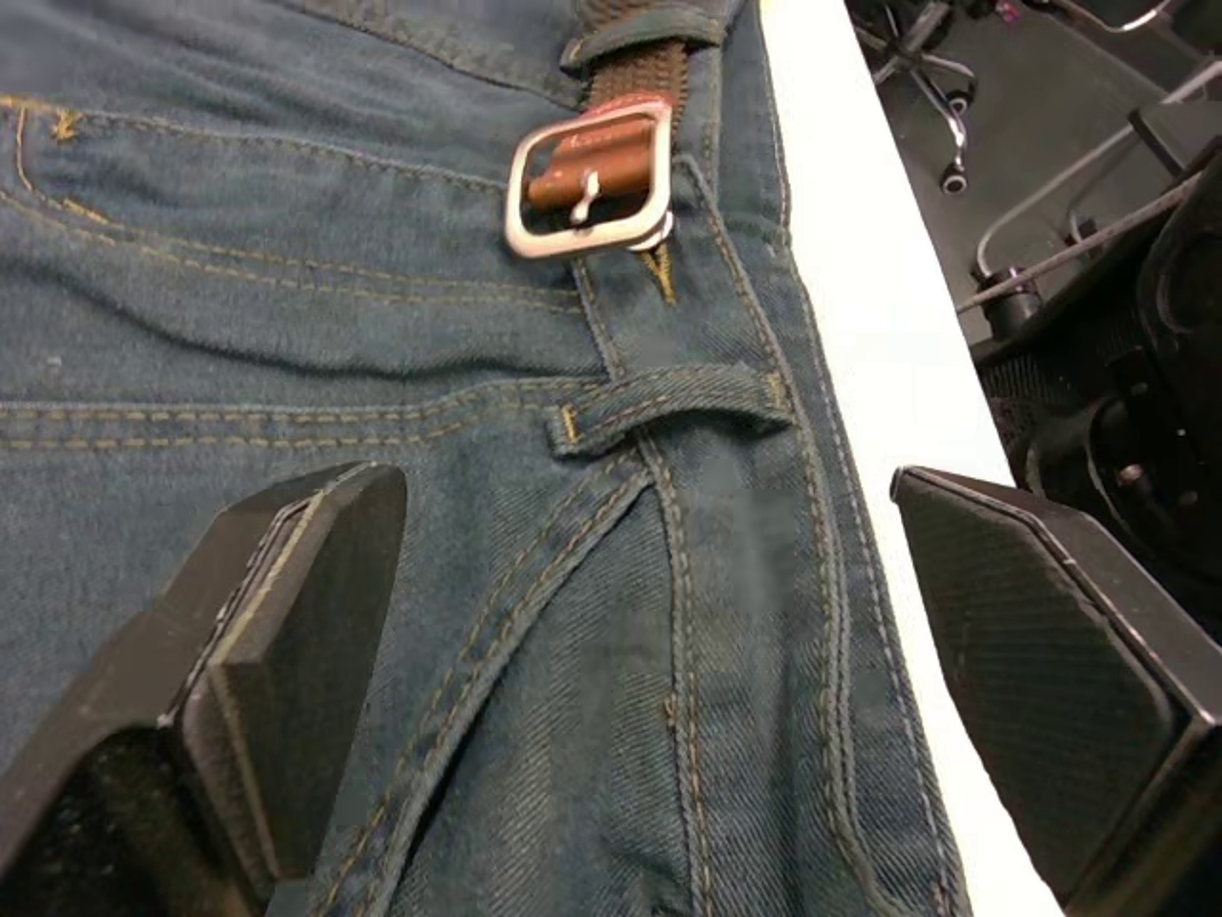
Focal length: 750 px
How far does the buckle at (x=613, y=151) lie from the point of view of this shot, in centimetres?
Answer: 18.9 centimetres.
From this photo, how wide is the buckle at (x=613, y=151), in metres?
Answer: 0.042 metres.
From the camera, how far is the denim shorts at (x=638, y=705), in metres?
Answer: 0.135 metres.
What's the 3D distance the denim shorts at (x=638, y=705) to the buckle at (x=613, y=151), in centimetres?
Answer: 13.3 centimetres.
